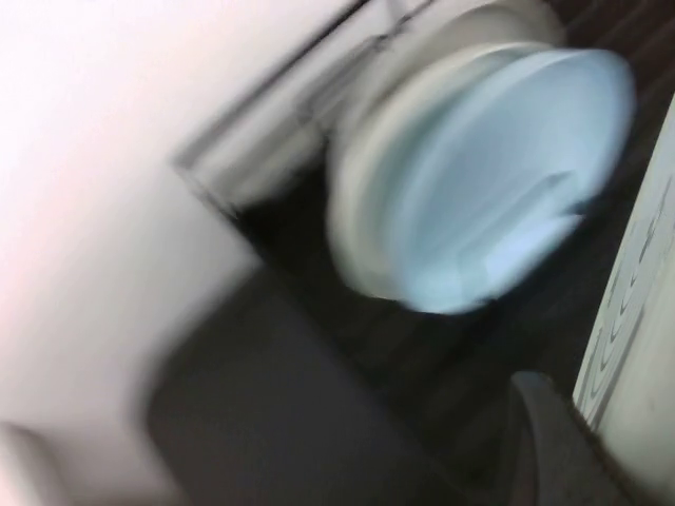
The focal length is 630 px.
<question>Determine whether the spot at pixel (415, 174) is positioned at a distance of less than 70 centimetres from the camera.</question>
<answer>yes</answer>
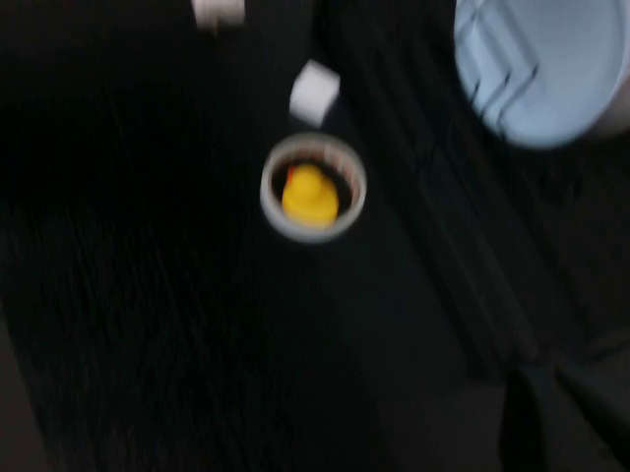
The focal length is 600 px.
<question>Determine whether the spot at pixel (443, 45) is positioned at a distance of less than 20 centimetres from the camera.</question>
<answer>no</answer>
